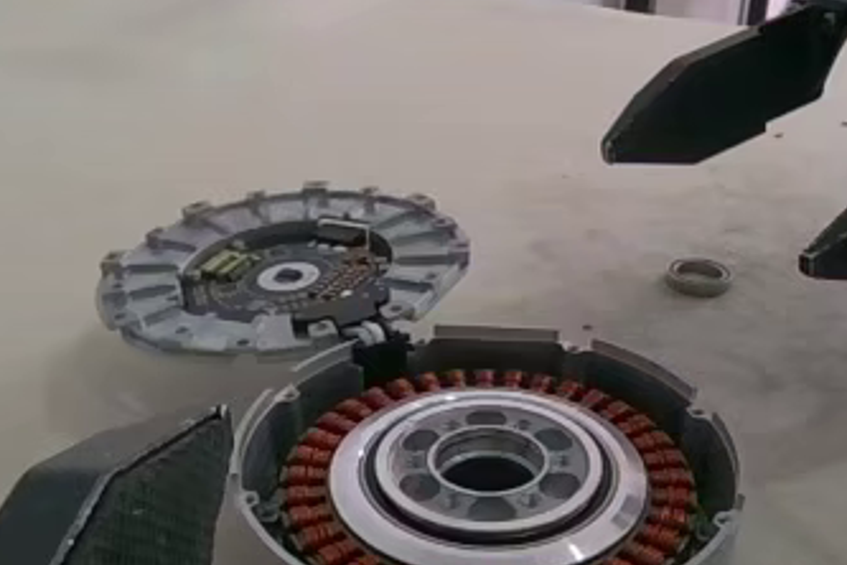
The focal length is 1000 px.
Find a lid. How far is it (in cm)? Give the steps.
Position in the image: (291, 273)
Opposite edges: (96, 298), (466, 245)
Size in pixels = sqrt((466 - 96)^2 + (298 - 245)^2) = 374 px
True size ≈ 9.6 cm
Depth = focal length * true size / size in pixels = 1000 * 9.6 / 374 = 25.7 cm
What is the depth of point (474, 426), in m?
0.200
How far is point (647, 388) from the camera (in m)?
0.214
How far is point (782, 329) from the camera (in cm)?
29.7
